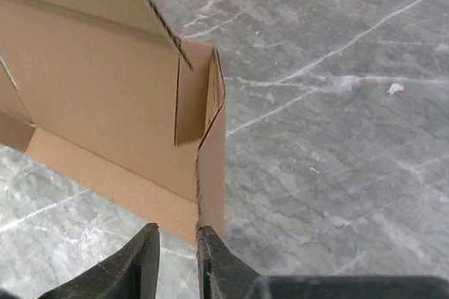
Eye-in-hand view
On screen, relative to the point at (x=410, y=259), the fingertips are higher.
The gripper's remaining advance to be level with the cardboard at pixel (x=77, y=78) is 0.11 m.
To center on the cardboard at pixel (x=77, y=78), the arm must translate left.
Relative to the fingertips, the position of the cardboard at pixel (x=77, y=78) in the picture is higher.
